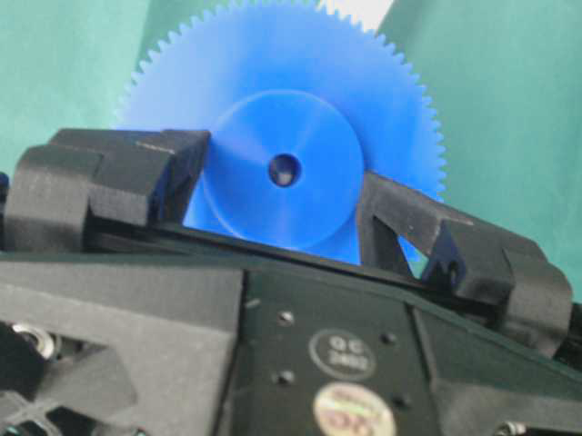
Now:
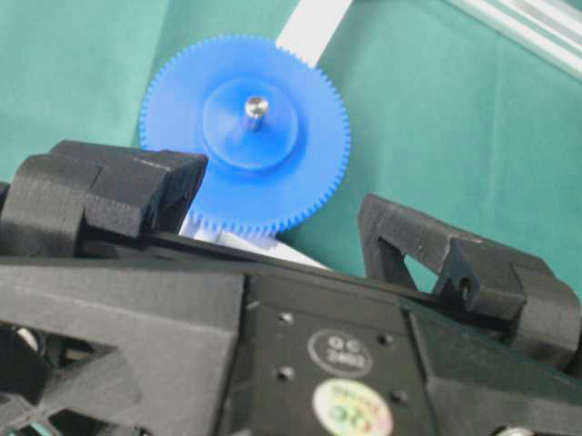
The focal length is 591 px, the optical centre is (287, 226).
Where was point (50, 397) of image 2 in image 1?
moved
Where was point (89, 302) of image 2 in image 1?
moved
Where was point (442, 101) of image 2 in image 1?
[514, 111]
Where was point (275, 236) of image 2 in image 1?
hidden
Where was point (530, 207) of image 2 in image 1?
out of view
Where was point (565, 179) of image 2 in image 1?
out of view
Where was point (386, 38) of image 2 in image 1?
[448, 20]
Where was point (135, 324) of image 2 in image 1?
moved
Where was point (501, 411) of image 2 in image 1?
moved
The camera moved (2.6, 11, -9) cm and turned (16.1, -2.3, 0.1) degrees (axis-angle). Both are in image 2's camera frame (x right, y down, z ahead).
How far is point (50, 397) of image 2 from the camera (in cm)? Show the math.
In image 1: it moved, so can't triangulate
Estimated depth: about 9.8 cm
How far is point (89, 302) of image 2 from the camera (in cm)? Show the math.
In image 1: it moved, so can't triangulate
Estimated depth: about 8.8 cm
